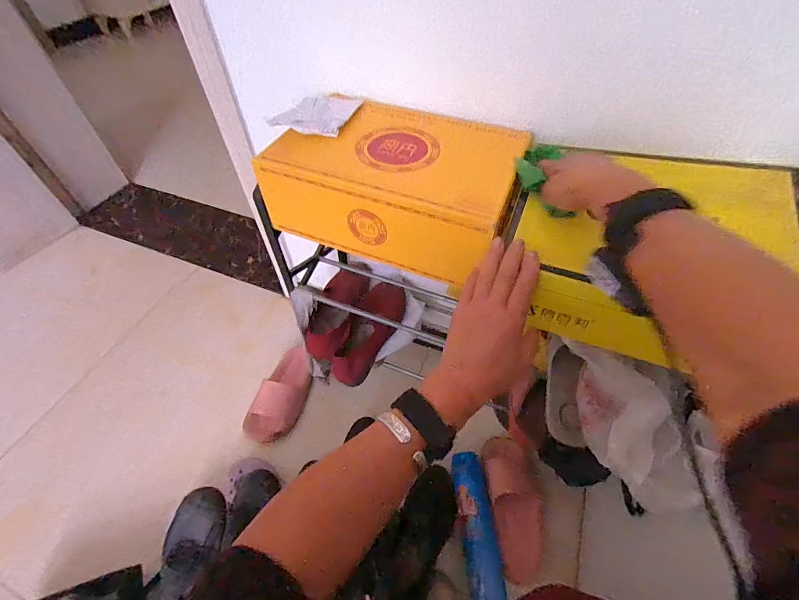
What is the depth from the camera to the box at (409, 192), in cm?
51.6
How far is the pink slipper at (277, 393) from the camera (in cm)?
89.6
